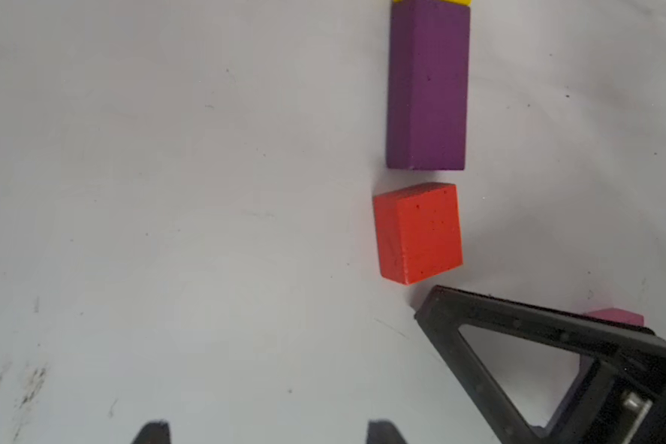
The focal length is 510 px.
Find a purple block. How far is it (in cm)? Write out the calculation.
Location: (424, 64)
Edges: (389, 82), (467, 84)
Span in the image = sqrt((467 - 389)^2 + (84 - 82)^2) = 78 px
Actual span: about 3.0 cm
Depth = focal length * actual span / span in the image = 510 * 3.0 / 78 = 19.6 cm
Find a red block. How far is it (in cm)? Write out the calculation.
Location: (420, 233)
Edges: (413, 186), (422, 280)
Span in the image = sqrt((422 - 413)^2 + (280 - 186)^2) = 94 px
Actual span: about 3.3 cm
Depth = focal length * actual span / span in the image = 510 * 3.3 / 94 = 17.9 cm
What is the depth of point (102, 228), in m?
0.149
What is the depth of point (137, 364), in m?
0.155
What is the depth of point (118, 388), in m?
0.153
